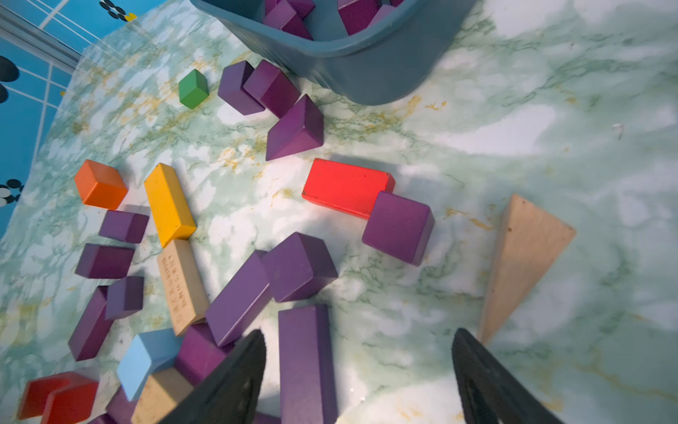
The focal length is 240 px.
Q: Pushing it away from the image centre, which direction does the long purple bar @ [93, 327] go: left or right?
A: left
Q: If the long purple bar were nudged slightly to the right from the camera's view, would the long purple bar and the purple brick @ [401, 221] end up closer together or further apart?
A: closer together
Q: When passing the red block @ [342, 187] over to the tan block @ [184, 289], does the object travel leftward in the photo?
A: yes
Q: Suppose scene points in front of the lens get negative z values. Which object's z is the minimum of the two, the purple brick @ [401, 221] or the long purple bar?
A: the long purple bar
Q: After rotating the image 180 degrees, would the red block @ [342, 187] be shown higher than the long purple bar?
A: no
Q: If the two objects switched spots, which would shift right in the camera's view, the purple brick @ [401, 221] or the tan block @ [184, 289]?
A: the tan block
